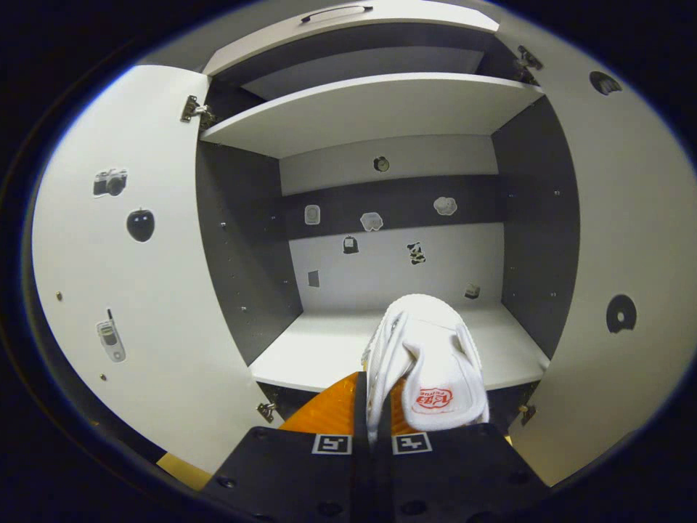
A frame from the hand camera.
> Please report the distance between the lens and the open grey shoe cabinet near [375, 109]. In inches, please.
11.1 inches.
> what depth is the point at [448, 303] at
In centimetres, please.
50.2 centimetres.
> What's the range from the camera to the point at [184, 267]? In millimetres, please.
239 millimetres.
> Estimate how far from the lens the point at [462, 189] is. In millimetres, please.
428 millimetres.
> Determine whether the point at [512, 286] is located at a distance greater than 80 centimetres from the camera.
No.
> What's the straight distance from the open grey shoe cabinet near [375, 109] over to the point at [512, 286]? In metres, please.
0.456 metres.
